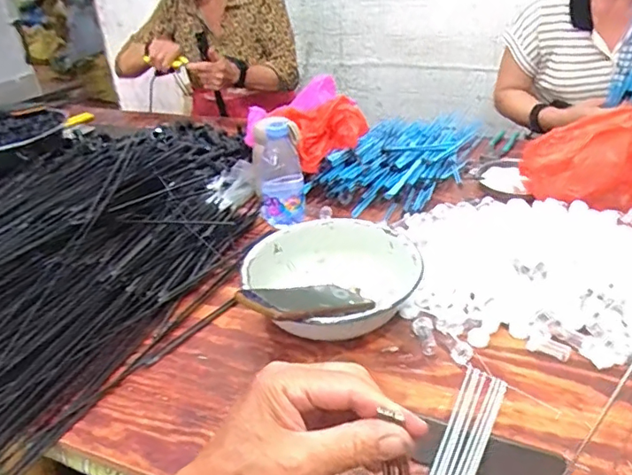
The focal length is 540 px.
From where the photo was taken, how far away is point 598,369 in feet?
1.857

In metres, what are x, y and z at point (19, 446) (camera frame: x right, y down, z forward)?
(-0.285, 0.201, 0.522)

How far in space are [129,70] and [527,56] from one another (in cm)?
107.5

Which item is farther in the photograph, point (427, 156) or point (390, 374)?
point (427, 156)

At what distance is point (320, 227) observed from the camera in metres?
0.737

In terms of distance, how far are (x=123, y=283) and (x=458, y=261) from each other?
43.0 cm

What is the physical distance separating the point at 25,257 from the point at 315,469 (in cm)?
53.8

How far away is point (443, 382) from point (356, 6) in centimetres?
157.8

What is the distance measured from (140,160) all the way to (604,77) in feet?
3.385

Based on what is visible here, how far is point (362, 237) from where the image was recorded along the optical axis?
2.379ft

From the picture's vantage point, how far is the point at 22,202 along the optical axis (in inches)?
30.23

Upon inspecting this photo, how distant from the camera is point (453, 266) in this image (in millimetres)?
699

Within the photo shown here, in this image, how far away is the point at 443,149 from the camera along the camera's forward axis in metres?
1.029

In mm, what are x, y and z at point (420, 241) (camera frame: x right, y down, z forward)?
(144, 5, 744)

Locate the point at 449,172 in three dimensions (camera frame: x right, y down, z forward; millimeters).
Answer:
(235, -115, 956)

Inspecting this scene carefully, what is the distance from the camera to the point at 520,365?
57.7 centimetres

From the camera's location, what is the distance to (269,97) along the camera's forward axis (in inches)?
63.25

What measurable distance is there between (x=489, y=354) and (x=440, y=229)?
0.241 meters

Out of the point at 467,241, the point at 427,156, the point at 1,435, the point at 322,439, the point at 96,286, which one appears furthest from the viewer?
the point at 427,156

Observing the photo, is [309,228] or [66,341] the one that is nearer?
[66,341]

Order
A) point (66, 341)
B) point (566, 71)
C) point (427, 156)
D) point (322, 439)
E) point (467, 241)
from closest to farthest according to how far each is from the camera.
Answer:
point (322, 439) → point (66, 341) → point (467, 241) → point (427, 156) → point (566, 71)

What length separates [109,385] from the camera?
0.587 m

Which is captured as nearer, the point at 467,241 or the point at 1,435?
the point at 1,435
